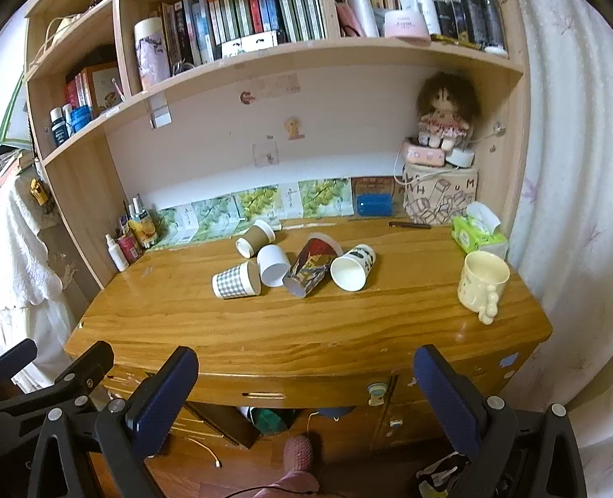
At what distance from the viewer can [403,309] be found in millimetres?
440

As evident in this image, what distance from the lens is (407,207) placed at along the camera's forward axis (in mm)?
722

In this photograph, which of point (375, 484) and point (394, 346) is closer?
point (394, 346)

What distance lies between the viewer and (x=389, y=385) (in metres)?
0.39

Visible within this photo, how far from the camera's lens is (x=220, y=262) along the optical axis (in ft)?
2.16

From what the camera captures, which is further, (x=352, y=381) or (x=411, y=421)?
(x=411, y=421)

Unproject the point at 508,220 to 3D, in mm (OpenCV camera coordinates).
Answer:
(472, -79, 473)

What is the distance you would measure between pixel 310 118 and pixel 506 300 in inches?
25.84

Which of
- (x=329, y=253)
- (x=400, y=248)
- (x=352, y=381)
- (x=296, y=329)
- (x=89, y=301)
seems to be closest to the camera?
(x=352, y=381)

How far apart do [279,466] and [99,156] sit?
131.8 cm

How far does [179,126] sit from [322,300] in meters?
0.66

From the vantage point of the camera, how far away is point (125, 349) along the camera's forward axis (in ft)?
1.42

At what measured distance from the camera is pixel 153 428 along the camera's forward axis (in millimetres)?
61

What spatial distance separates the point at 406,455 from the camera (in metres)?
0.70

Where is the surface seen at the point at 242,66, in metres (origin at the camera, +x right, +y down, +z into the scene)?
(-0.170, -0.500, 0.565)

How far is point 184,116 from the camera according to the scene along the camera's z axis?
65.1 cm

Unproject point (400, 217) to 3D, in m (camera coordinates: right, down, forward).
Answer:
(0.271, -0.095, 0.720)

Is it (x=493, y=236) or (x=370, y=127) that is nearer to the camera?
(x=493, y=236)

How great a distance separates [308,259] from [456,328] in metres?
0.30

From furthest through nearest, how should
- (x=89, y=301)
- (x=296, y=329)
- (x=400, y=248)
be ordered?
(x=89, y=301) → (x=400, y=248) → (x=296, y=329)

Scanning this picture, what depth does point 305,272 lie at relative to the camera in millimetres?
480

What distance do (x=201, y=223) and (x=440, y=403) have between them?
89.2 cm

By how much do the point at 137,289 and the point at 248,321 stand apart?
0.39 m
